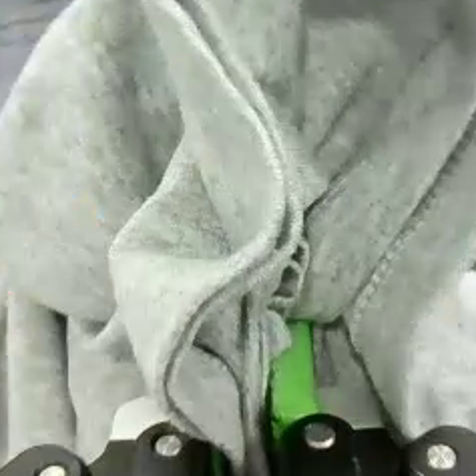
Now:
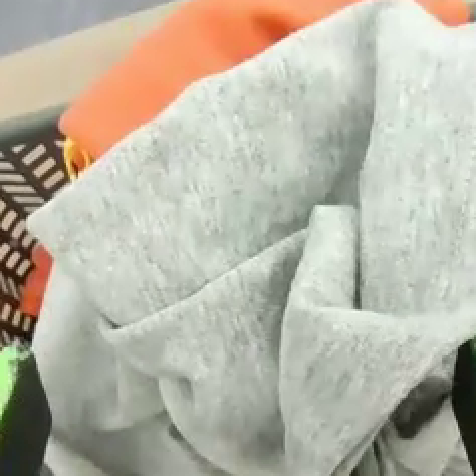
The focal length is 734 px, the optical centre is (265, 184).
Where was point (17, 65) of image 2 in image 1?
out of view
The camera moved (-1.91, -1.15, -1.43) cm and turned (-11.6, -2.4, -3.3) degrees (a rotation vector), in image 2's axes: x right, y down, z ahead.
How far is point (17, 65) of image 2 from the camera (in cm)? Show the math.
Match in image 1: out of view, so can't triangulate
Depth ≈ 46.1 cm
